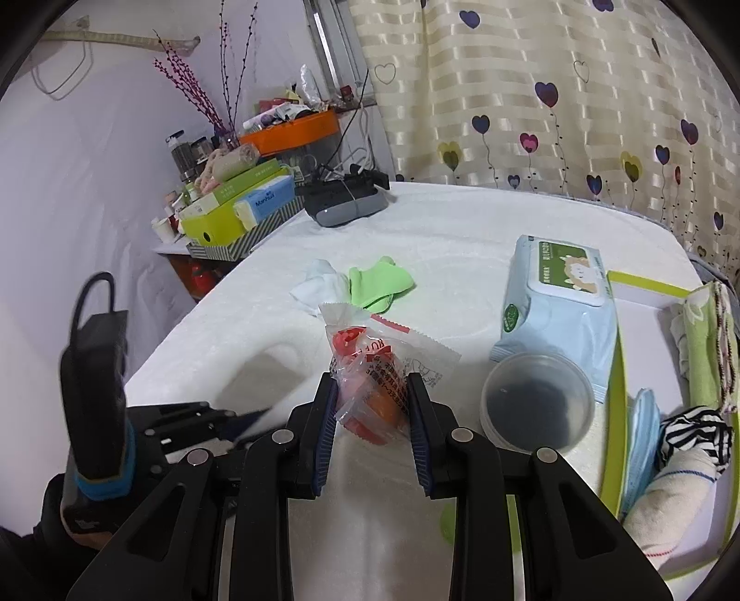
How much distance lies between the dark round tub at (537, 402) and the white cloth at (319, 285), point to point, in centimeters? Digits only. 21.7
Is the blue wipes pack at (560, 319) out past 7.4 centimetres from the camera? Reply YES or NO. YES
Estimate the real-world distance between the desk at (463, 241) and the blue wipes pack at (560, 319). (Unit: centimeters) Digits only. 22.2
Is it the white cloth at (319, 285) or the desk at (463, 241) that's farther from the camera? desk
